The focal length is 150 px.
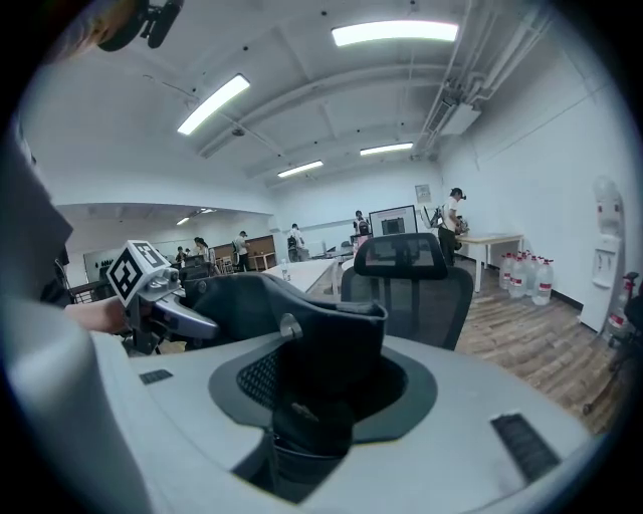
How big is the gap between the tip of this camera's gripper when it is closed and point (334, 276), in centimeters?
188.8

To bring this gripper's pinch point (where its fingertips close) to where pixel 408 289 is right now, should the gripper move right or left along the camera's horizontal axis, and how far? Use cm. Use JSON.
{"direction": "right", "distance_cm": 33.1}

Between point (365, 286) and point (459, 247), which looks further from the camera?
point (459, 247)

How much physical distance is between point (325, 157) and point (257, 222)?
11.077 ft

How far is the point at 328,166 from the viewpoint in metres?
4.372

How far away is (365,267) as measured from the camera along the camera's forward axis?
25.25 inches

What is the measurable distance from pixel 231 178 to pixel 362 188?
12.742 feet

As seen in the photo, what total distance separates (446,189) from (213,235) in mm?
9435

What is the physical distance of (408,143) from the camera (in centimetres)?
270.5

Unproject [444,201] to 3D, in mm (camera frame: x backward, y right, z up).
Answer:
(-3794, 3739, 1455)

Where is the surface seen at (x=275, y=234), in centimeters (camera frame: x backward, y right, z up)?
(-554.9, -176.8, 53.9)

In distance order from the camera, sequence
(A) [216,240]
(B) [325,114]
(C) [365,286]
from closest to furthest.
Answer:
(C) [365,286], (B) [325,114], (A) [216,240]

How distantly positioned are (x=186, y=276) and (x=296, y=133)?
3.579 meters

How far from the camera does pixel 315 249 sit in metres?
2.735

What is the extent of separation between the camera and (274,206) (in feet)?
17.735

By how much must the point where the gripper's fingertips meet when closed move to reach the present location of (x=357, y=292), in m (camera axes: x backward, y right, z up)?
(-0.543, 0.161, -0.143)

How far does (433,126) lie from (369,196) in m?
2.607

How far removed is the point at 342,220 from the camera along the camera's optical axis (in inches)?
190.66

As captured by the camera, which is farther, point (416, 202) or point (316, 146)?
point (416, 202)

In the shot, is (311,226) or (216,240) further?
(216,240)

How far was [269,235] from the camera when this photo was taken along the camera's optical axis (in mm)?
5495

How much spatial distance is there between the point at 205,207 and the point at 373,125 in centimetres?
435.3

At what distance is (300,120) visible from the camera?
2.581m

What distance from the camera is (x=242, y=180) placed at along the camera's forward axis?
404.1 centimetres

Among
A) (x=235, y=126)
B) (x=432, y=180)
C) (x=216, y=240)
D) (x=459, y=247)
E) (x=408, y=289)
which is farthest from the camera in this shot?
(x=216, y=240)

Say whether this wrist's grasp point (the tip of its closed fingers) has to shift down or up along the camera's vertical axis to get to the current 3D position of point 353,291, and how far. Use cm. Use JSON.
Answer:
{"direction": "down", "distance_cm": 14.2}

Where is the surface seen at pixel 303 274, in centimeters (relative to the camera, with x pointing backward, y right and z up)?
(-134.6, -16.9, -23.4)
